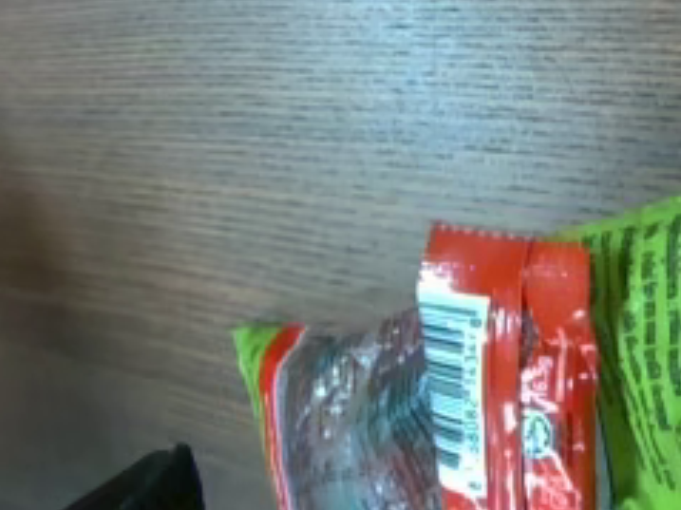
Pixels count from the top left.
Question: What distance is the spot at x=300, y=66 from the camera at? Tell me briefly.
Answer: About 224 mm from the camera.

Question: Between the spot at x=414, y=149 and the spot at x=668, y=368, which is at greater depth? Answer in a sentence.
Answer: That's the spot at x=414, y=149.

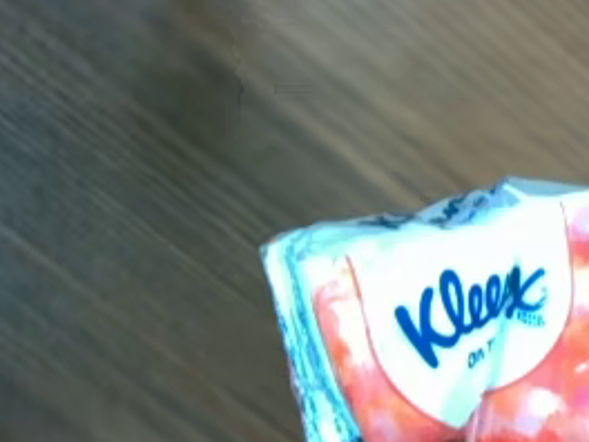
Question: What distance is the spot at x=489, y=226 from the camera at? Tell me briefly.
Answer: About 85 mm from the camera.

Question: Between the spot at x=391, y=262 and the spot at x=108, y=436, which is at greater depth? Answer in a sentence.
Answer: That's the spot at x=108, y=436.

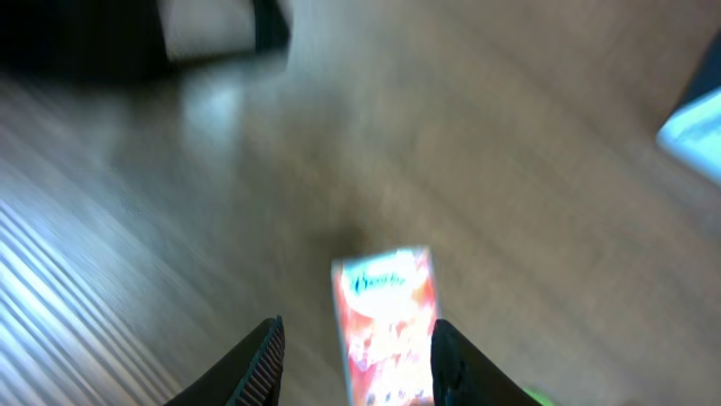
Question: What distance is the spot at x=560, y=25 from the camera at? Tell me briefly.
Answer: About 242 mm from the camera.

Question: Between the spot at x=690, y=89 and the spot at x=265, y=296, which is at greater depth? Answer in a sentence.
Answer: That's the spot at x=690, y=89.

